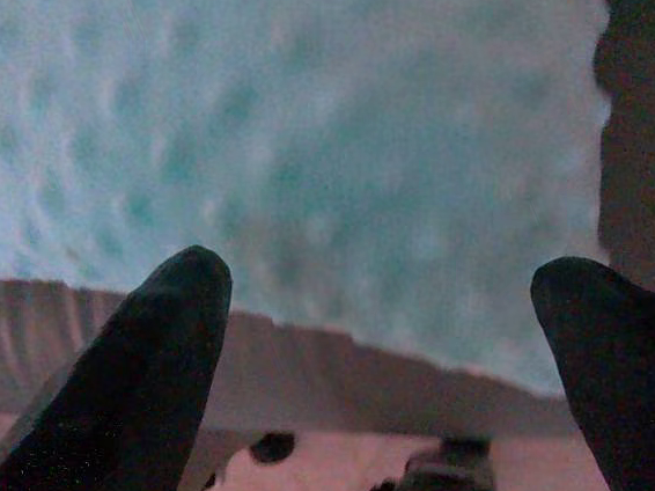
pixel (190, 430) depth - 82mm.
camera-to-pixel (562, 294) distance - 90mm.
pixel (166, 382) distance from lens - 68mm.
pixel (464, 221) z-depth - 107mm.
